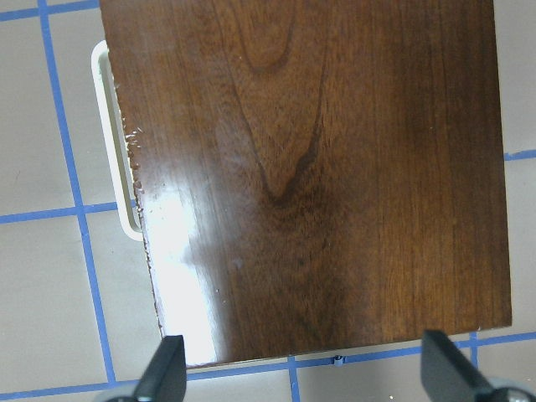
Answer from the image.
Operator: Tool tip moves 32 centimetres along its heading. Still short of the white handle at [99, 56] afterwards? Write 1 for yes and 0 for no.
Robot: 0
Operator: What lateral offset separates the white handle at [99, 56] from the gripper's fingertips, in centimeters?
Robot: 15.1 centimetres left
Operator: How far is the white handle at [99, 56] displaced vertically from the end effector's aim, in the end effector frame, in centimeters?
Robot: 15.7 centimetres up
